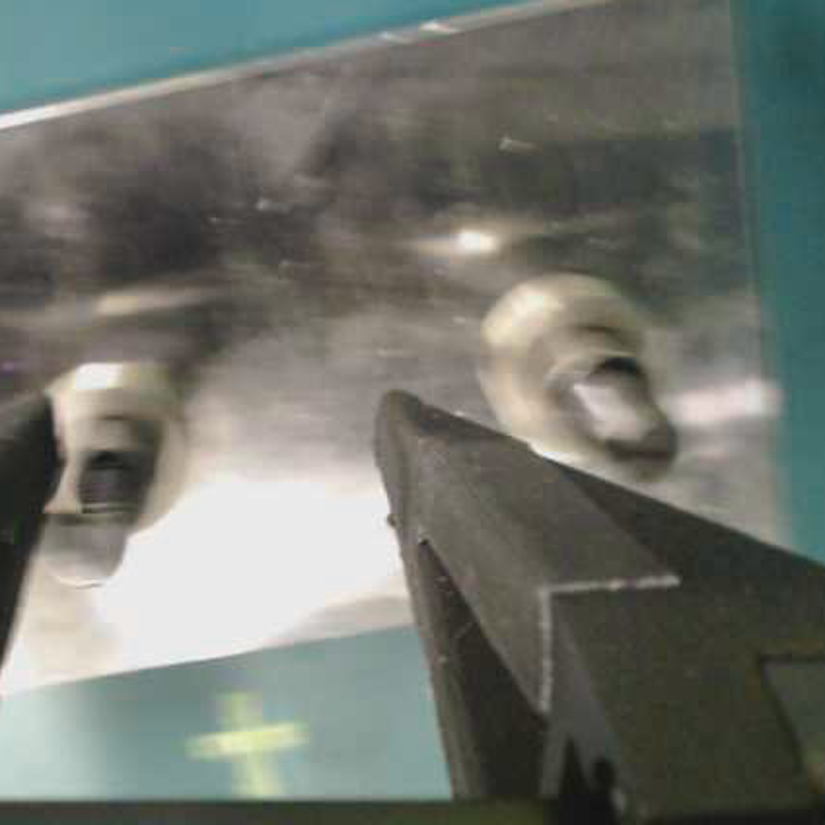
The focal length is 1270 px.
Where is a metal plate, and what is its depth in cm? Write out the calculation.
Pixel: (298, 230)
Endpoints: (252, 64), (375, 624)
Span in the image = √((375 - 252)² + (624 - 64)²) = 573 px
True span ≈ 9.9 cm
Distance from the camera = focal length · true span / span in the image = 1270 · 9.9 / 573 = 21.9 cm
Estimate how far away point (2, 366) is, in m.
0.211
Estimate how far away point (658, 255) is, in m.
0.203
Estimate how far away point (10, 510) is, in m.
0.133
